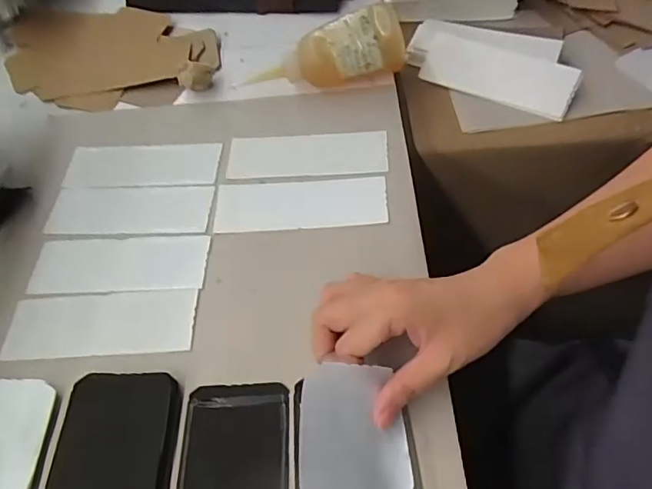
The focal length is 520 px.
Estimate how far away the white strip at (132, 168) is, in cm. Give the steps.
Opposite edges: (67, 168), (218, 164)
Real size: about 14.3 cm
Size in the image = sqrt((218 - 67)^2 + (168 - 164)^2) = 151 px
Depth = focal length * real size / size in the image = 520 * 14.3 / 151 = 49.2 cm
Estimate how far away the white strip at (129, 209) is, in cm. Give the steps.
Opposite edges: (51, 212), (210, 209)
Real size: about 14.2 cm
Size in the image = sqrt((210 - 51)^2 + (212 - 209)^2) = 159 px
Depth = focal length * real size / size in the image = 520 * 14.2 / 159 = 46.4 cm
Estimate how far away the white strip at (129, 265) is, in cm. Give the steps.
Opposite edges: (34, 268), (206, 261)
Real size: about 14.3 cm
Size in the image = sqrt((206 - 34)^2 + (268 - 261)^2) = 172 px
Depth = focal length * real size / size in the image = 520 * 14.3 / 172 = 43.2 cm
